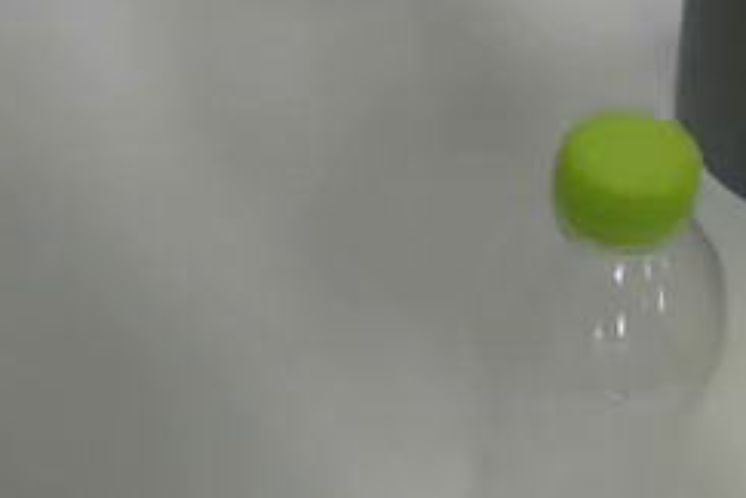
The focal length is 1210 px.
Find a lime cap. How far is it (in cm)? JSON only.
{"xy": [621, 179], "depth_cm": 25.5}
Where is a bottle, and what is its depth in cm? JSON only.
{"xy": [594, 364], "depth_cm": 27.9}
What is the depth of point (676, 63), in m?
0.56
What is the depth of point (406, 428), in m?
0.47
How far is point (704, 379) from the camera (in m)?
0.29
